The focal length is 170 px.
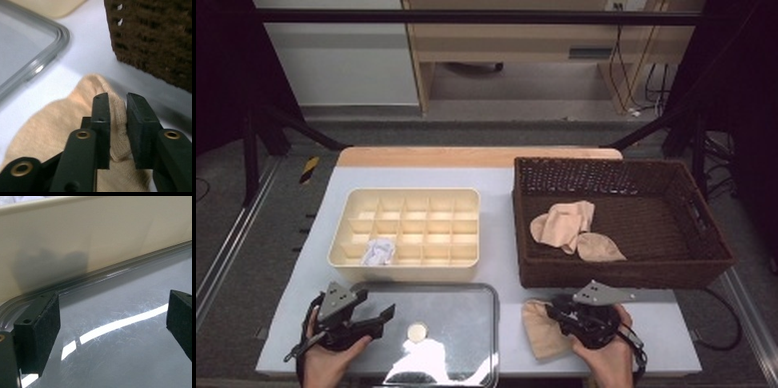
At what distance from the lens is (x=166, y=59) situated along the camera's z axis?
0.405 feet

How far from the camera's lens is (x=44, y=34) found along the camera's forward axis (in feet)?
0.67

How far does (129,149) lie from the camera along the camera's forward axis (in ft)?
0.31

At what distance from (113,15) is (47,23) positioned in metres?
0.12

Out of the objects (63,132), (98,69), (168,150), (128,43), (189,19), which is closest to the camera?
(168,150)

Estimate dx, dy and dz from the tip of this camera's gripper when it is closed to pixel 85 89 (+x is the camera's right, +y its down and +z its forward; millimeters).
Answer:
(-21, -12, 22)

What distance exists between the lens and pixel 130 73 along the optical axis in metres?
0.15

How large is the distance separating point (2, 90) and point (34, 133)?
7.2cm

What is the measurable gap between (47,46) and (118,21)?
9.4 centimetres

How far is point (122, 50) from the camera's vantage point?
0.15 meters

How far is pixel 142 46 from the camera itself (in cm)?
13.0

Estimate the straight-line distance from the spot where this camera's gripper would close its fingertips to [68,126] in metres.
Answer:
0.04

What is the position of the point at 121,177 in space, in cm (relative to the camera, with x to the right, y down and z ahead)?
(1.3, 4.2, 8.9)

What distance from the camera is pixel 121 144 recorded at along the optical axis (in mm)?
96

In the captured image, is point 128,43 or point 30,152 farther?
point 128,43

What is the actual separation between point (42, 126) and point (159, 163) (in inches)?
3.19

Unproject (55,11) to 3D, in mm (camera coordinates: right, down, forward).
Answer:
(-49, -102, 211)

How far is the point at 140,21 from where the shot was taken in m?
0.12

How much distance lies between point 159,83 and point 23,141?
4.38 inches

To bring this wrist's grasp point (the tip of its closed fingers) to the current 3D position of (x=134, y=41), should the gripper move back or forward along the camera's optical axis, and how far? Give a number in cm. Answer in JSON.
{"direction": "forward", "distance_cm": 2.0}

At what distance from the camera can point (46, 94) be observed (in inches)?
6.18

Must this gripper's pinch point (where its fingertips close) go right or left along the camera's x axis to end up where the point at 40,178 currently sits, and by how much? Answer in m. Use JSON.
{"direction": "left", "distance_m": 0.031}

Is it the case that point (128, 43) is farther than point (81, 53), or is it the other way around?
point (81, 53)

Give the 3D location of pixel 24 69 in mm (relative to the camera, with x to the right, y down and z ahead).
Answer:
(-71, -27, 176)

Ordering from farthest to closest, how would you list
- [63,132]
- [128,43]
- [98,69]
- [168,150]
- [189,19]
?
1. [98,69]
2. [128,43]
3. [63,132]
4. [189,19]
5. [168,150]

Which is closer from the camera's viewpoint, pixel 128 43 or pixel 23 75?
pixel 128 43

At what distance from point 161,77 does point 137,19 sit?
0.164 ft
